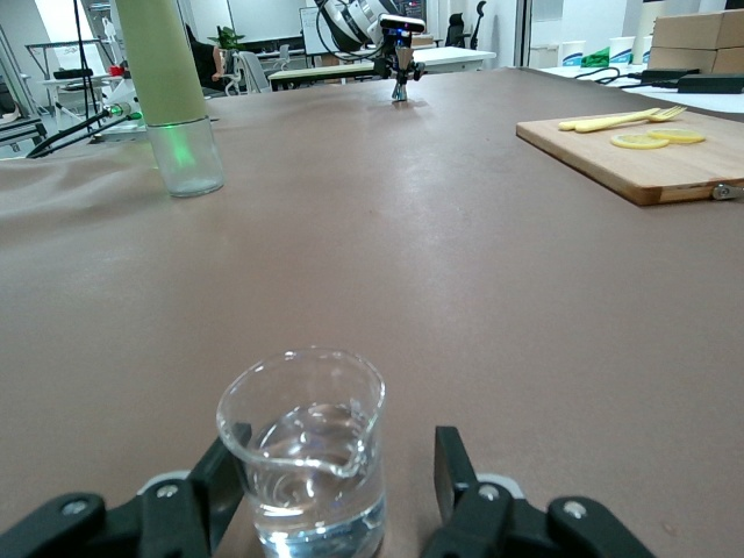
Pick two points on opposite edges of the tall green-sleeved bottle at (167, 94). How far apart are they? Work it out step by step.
Actual size ≈ 6.7 cm
Endpoints: (140, 102), (199, 86)
Size in the image = √((199 − 140)² + (102 − 86)²) = 61 px
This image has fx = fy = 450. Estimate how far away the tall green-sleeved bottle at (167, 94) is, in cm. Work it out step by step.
Depth = focal length × actual size / size in the image = 450 × 6.7 / 61 = 49.4 cm
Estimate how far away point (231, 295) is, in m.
0.31
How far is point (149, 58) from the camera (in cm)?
47.0
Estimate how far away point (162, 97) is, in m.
0.49
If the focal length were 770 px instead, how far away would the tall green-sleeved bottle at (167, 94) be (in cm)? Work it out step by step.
Depth = focal length × actual size / size in the image = 770 × 6.7 / 61 = 84.6 cm
